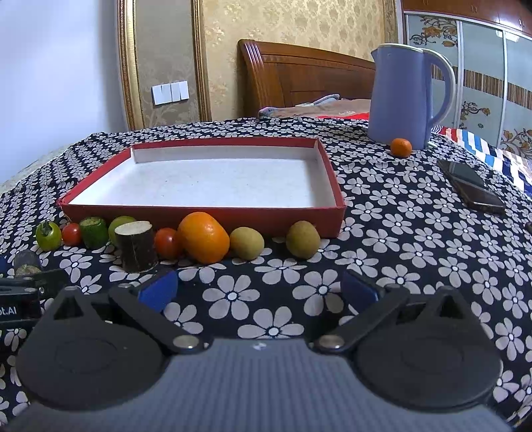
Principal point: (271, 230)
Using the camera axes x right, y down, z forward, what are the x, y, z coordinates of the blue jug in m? (0.300, -0.240, 0.418)
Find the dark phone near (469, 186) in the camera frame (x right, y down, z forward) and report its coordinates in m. (0.327, -0.037, 0.278)
